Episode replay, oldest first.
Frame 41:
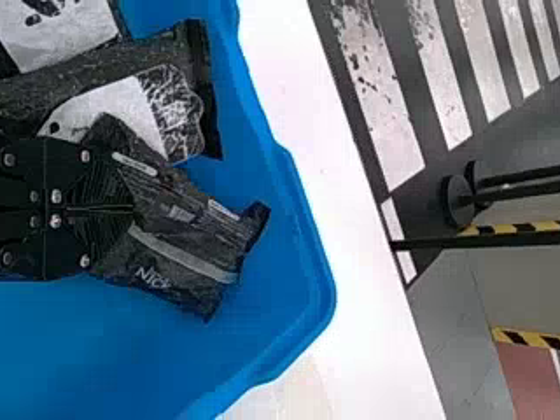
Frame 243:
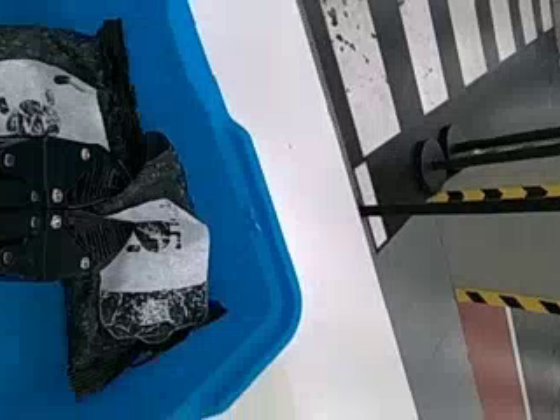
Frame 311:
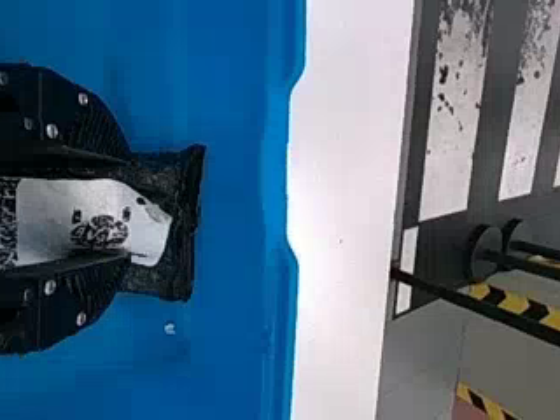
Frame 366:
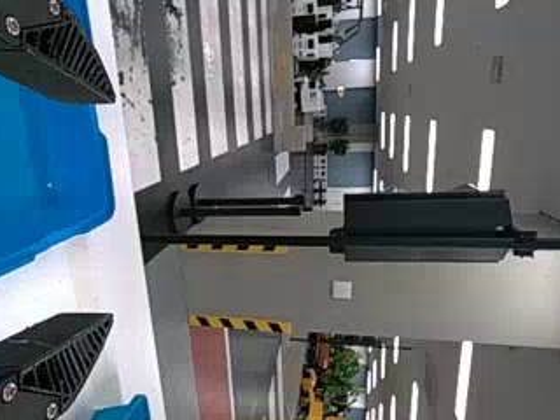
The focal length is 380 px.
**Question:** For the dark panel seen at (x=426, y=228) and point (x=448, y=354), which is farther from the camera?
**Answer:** point (x=448, y=354)

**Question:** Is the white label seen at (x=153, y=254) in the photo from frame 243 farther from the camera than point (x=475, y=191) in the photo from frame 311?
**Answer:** nope

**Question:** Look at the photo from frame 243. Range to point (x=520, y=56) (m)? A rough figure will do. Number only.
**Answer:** 3.9

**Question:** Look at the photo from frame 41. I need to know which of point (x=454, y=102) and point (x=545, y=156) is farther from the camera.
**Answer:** point (x=545, y=156)

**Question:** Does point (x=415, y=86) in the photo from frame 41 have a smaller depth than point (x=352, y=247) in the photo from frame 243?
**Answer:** nope

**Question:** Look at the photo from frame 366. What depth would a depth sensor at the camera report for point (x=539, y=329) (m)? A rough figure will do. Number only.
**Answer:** 2.5

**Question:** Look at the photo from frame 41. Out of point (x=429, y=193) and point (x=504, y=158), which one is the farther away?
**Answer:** point (x=504, y=158)

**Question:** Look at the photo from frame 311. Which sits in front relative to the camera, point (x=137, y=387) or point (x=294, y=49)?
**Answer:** point (x=294, y=49)

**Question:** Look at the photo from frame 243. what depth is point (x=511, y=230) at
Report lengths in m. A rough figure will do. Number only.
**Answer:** 2.1

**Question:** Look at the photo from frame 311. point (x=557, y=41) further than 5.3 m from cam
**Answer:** nope

